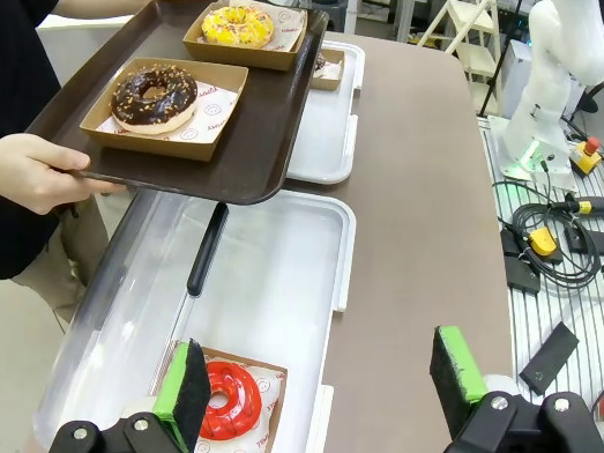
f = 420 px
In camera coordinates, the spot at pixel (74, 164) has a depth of 36.2 centimeters.
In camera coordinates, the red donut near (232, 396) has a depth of 43.1 centimeters.
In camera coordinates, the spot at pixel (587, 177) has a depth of 94.6 centimeters.
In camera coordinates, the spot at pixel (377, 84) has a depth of 86.7 centimeters.
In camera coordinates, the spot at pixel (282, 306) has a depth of 53.6 centimeters.
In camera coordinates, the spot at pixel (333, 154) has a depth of 71.0 centimeters.
